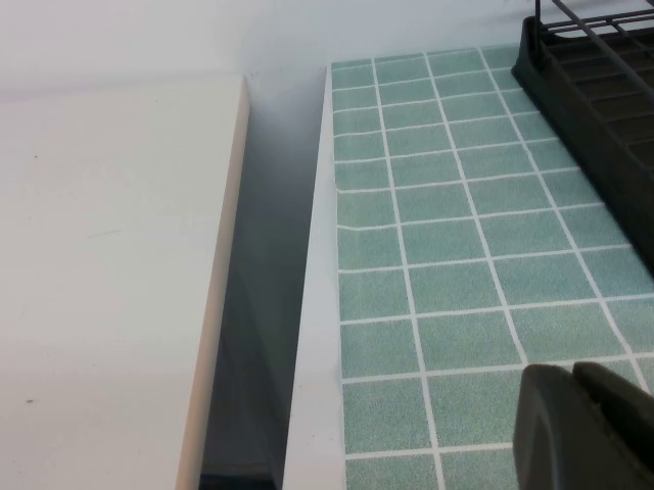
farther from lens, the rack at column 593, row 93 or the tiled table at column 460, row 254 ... rack
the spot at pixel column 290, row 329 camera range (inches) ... 34
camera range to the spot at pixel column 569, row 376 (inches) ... 4
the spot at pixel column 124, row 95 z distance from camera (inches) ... 24
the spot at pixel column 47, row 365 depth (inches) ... 14
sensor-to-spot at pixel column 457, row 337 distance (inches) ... 12
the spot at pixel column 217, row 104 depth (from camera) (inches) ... 23
